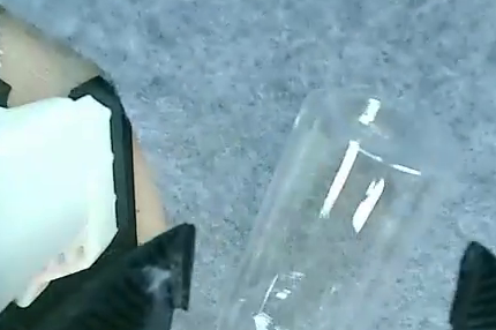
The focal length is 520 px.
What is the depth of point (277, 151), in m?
0.162
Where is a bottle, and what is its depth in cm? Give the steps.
Position in the image: (357, 187)
Edges: (252, 231), (387, 285)
Size in pixels = √((387 - 252)² + (285 - 231)²) = 145 px
True size ≈ 4.8 cm
Depth = focal length × true size / size in pixels = 520 × 4.8 / 145 = 17.2 cm
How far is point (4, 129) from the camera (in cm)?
14.1
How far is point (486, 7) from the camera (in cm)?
13.4
